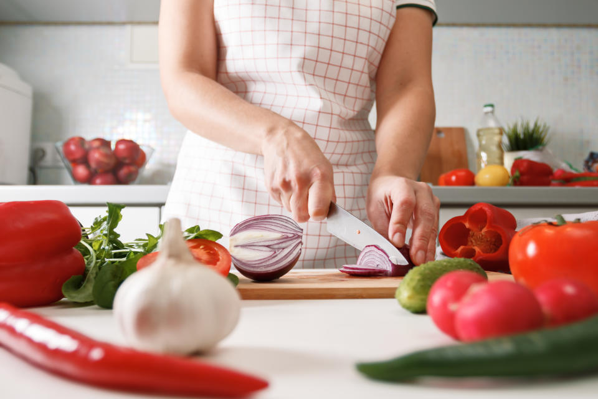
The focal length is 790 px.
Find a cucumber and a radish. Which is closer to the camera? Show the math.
Cucumber: pixel (425, 281), depth: about 59.6 cm
Radish: pixel (497, 311), depth: about 45.6 cm
Compare the depths: 45.6 < 59.6
Closer to the camera: radish
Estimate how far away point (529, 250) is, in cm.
60.9
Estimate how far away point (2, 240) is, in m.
0.635
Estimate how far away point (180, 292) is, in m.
0.462
